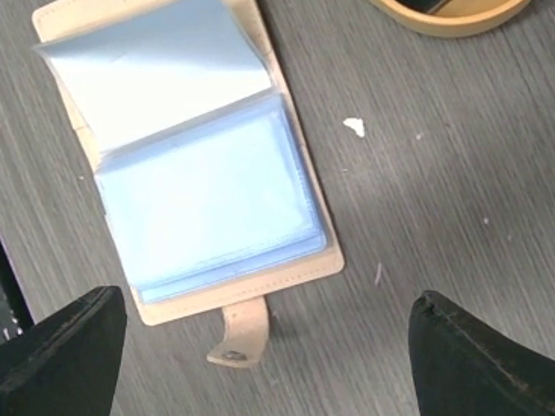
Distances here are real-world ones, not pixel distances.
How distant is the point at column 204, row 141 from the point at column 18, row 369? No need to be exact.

Approx. 0.20 metres.

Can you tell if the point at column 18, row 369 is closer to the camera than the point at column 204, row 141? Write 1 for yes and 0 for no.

1

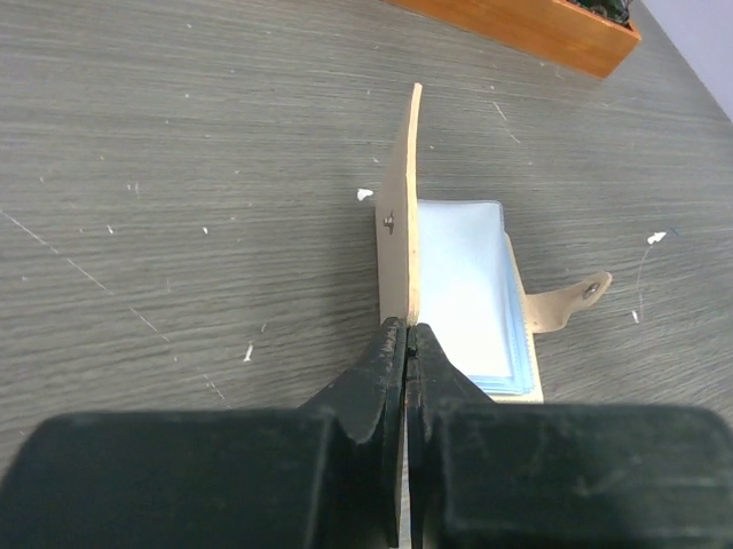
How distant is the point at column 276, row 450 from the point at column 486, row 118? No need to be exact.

Approx. 0.34 metres.

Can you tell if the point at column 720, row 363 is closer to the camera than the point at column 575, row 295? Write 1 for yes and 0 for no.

0

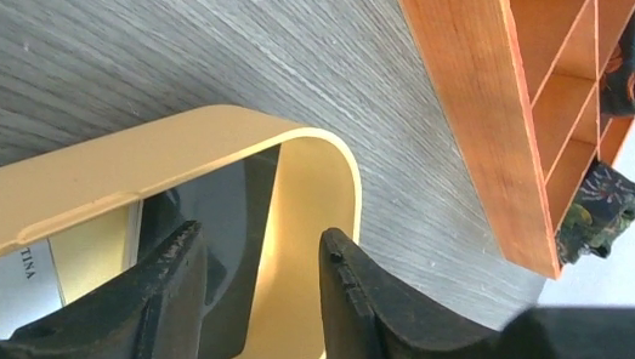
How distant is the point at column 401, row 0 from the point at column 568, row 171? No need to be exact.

Approx. 0.25 metres.

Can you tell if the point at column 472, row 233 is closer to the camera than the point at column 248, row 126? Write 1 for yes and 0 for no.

0

